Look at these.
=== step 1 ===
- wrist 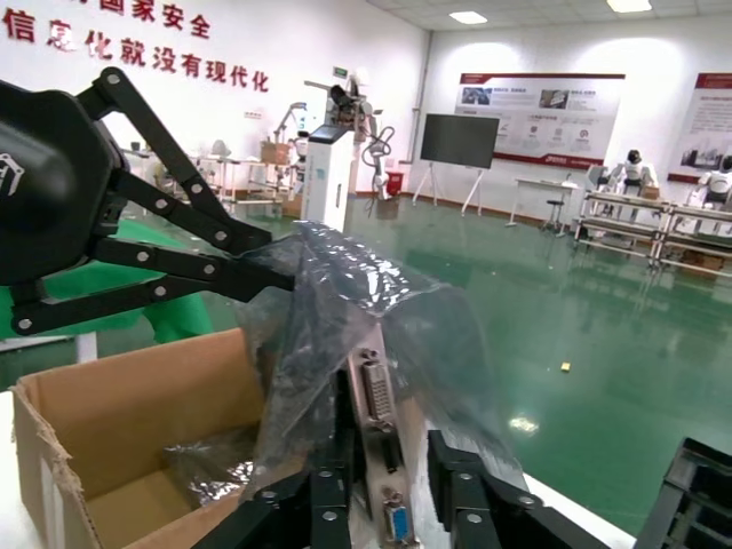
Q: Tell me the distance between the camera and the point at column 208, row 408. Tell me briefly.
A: Roughly 1.8 ft.
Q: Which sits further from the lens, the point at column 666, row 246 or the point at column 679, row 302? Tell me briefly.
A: Probably the point at column 666, row 246.
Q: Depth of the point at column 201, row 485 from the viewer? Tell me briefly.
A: Looks like 1.6 ft.
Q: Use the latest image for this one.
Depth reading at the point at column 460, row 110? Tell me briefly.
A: Approximately 23.5 ft.
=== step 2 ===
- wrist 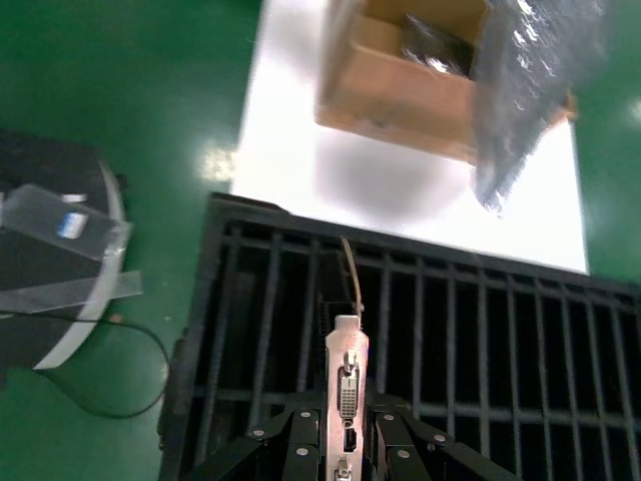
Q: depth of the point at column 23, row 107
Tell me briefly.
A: Roughly 3.6 ft.
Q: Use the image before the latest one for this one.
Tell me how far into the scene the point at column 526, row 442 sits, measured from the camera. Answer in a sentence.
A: It's roughly 6.4 ft from the lens.
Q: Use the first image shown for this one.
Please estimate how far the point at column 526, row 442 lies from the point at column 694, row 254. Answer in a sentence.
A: They're about 15.5 ft apart.
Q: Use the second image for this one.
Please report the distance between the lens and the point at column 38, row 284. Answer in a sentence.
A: That's 2.6 ft.
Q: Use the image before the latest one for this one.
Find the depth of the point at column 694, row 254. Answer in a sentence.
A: Its depth is about 17.4 ft.
